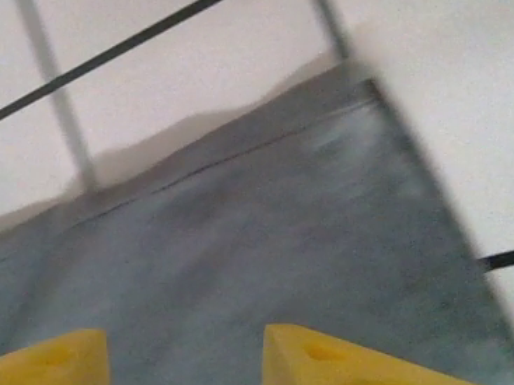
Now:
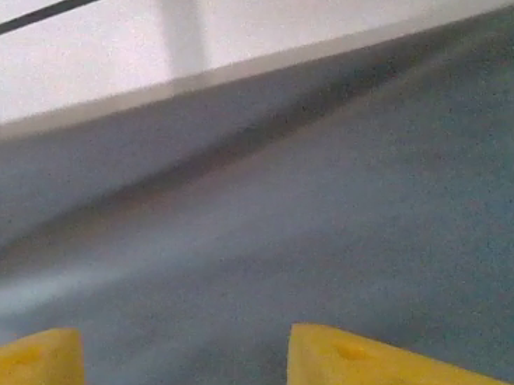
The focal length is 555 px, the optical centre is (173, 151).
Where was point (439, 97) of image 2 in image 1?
[264, 152]
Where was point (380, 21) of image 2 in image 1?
[211, 103]
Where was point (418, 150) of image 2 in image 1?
[259, 195]
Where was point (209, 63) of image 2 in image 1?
[95, 157]
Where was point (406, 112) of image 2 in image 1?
[245, 168]
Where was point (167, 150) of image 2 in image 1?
[77, 233]
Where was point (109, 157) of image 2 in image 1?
[32, 249]
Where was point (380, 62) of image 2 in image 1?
[218, 134]
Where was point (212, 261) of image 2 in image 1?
[131, 319]
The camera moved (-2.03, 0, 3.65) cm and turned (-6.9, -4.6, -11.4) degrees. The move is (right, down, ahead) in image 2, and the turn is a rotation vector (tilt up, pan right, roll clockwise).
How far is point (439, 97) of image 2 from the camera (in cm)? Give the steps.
Match in image 1: (264, 152)
Lens distortion: small
Corrected for the turn = (264, 152) rotated by (6.9, 4.6, 11.4) degrees = (315, 108)
Disparity in x = 315 - 439 = -124 px
Pixels from centre = 315 - 173 = 142 px
Depth = (focal length * move right - pixels from centre * move ahead) / disparity = (555 * (-2.03) - 142 * 3.65) / (-124) = (-1126.65 - 518.3) / (-124) = -1644.95 / (-124) = 13.3 cm
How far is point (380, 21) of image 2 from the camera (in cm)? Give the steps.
Match in image 1: (211, 103)
Lens distortion: small
Corrected for the turn = (211, 103) rotated by (6.9, 4.6, 11.4) degrees = (273, 48)
Disparity in x = 273 - 380 = -107 px
Pixels from centre = 273 - 173 = 100 px
Depth = (focal length * move right - pixels from centre * move ahead) / disparity = (555 * (-2.03) - 100 * 3.65) / (-107) = (-1126.65 - 365) / (-107) = -1491.65 / (-107) = 13.9 cm
